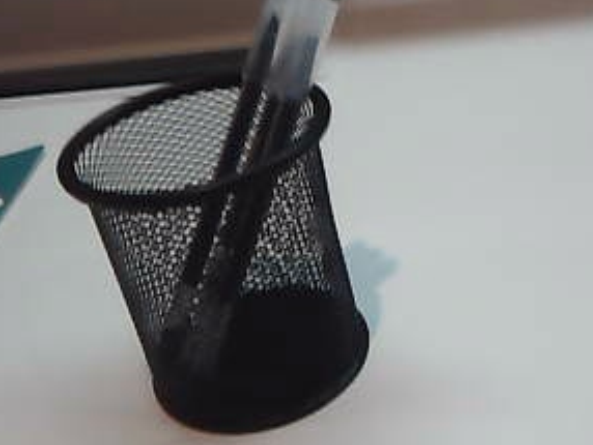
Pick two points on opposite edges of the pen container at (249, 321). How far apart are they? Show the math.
True span ≈ 12.7 cm
Opposite edges: (184, 85), (242, 430)
Span in the image = √((242 − 184)² + (430 − 85)²) = 350 px
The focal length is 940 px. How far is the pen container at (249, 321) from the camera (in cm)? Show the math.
Depth = focal length × true span ÷ span in the image = 940 × 12.7 ÷ 350 = 34.1 cm
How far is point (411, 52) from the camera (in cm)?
60.2
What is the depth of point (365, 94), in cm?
56.0
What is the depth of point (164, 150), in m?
0.35
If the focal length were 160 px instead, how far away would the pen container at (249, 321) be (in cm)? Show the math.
Depth = focal length × true span ÷ span in the image = 160 × 12.7 ÷ 350 = 5.8 cm
